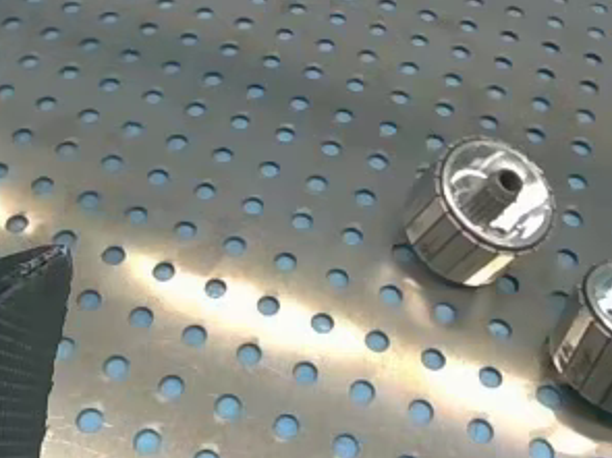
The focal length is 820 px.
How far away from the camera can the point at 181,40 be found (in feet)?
0.995

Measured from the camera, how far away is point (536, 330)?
245 mm

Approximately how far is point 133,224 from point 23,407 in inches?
6.55

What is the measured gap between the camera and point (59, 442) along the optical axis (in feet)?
0.682

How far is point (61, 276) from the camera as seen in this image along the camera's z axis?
100mm

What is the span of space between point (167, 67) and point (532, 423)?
6.70 inches

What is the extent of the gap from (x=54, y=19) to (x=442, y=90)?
147mm

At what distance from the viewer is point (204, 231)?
0.824 ft

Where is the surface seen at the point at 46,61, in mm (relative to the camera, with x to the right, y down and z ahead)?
(-93, -60, 287)

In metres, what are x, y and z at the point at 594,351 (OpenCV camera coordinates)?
(0.074, 0.031, 0.218)

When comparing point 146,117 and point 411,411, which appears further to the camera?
point 146,117

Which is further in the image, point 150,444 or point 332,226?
point 332,226

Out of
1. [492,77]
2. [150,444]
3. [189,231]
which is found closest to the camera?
[150,444]

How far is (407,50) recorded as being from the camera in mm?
311

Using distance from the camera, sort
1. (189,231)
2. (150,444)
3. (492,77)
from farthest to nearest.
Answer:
(492,77)
(189,231)
(150,444)

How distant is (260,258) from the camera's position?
0.812 feet

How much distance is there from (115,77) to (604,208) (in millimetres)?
172

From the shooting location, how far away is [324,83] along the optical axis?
29.5cm

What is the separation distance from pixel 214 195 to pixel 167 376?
6.3 centimetres

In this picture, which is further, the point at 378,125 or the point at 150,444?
the point at 378,125

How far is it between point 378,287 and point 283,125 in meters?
0.069

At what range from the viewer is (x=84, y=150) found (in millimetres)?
264

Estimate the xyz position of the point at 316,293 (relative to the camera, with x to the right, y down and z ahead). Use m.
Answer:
(0.003, 0.018, 0.243)
